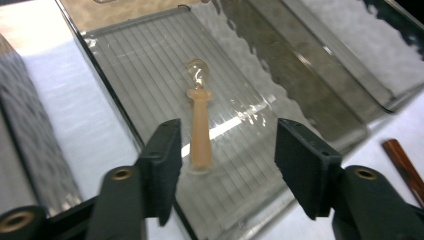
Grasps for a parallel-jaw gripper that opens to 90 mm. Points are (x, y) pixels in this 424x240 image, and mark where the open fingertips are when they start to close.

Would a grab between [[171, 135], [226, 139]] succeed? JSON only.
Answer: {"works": true}

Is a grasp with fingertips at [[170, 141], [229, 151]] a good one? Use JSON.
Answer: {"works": true}

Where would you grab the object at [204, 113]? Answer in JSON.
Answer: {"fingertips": [[168, 134], [227, 130]]}

